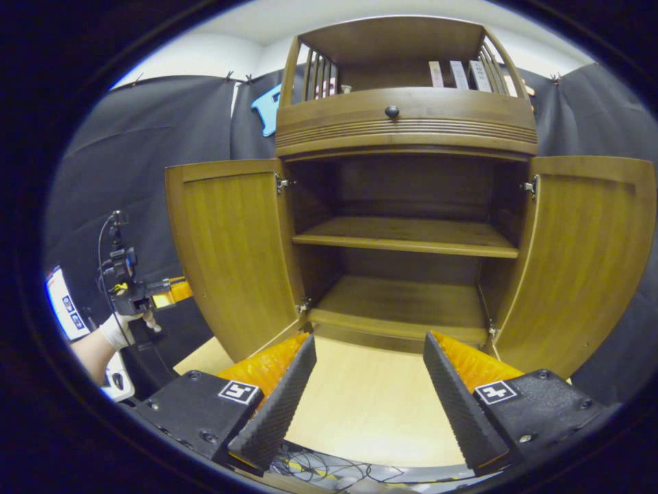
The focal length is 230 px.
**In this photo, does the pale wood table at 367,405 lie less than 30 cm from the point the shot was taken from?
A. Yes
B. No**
B. No

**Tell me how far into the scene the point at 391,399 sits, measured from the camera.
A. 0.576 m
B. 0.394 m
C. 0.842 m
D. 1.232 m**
B. 0.394 m

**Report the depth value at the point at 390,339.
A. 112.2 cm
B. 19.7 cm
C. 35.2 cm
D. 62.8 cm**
D. 62.8 cm

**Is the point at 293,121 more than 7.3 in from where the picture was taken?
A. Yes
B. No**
A. Yes

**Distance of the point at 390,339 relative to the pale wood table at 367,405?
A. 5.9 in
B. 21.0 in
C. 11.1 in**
C. 11.1 in

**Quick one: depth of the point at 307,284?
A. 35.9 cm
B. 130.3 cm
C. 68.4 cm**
C. 68.4 cm

